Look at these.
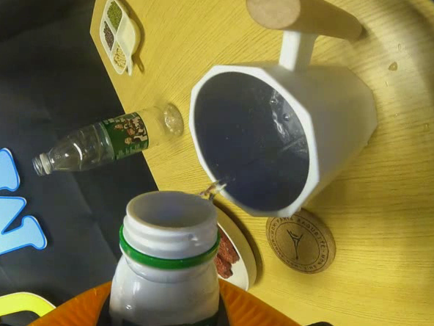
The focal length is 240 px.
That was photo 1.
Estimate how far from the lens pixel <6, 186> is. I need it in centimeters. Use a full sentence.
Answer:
Pixel <6, 186> has a depth from the camera of 50.7 cm.
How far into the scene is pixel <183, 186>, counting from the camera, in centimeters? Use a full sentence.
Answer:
The z-distance from the camera to pixel <183, 186> is 49.9 cm.
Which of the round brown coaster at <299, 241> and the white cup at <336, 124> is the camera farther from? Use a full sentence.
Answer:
Of the round brown coaster at <299, 241> and the white cup at <336, 124>, the one farther from the camera is the round brown coaster.
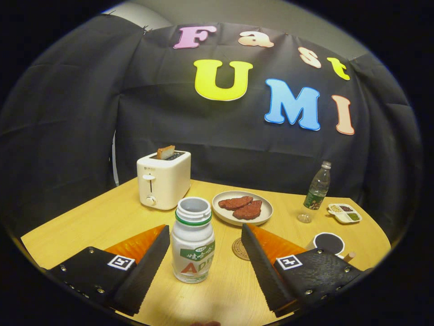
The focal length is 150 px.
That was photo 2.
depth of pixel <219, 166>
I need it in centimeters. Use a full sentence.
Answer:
Pixel <219, 166> is at a depth of 75.2 cm.
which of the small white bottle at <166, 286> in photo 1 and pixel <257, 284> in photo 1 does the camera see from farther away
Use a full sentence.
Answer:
For the small white bottle at <166, 286> in photo 1 versus pixel <257, 284> in photo 1, the deeper object is pixel <257, 284> in photo 1.
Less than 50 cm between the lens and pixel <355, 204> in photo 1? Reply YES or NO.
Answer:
YES
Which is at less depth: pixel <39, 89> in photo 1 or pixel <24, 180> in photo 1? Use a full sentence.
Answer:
Between pixel <39, 89> in photo 1 and pixel <24, 180> in photo 1, the one more in the foreground is pixel <24, 180> in photo 1.
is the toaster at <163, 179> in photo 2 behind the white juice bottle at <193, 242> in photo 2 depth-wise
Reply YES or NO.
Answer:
YES
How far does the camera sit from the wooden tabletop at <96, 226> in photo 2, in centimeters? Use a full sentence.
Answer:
The range from the camera to the wooden tabletop at <96, 226> in photo 2 is 26.3 cm.
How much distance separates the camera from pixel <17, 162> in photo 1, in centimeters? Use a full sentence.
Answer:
The picture puts pixel <17, 162> in photo 1 at a depth of 54.3 cm.
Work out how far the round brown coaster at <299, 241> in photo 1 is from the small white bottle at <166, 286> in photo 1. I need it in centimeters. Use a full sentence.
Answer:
The segment joining the round brown coaster at <299, 241> in photo 1 and the small white bottle at <166, 286> in photo 1 has a length of 23.1 cm.
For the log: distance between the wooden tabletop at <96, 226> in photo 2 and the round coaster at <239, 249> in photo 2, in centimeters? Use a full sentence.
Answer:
As the crow flies, the wooden tabletop at <96, 226> in photo 2 to the round coaster at <239, 249> in photo 2 is 38.1 cm.
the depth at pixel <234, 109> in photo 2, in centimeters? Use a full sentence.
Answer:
The depth of pixel <234, 109> in photo 2 is 68.7 cm.
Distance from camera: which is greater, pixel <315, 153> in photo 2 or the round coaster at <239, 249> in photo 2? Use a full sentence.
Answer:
Of pixel <315, 153> in photo 2 and the round coaster at <239, 249> in photo 2, the one sitting further away is pixel <315, 153> in photo 2.
